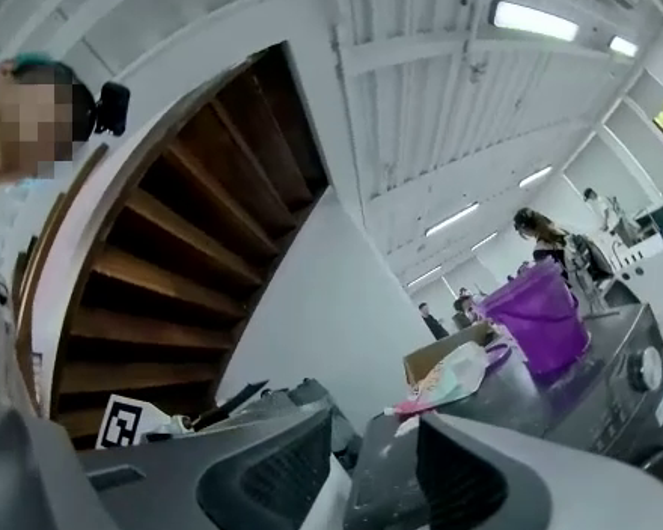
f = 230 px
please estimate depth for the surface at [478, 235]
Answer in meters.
Roughly 4.24 metres.
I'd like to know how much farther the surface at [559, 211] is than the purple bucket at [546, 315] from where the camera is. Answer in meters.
Roughly 3.22 metres.
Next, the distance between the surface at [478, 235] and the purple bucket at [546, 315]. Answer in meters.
Roughly 4.88 metres.
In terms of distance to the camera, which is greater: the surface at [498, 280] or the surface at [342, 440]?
The surface at [498, 280].
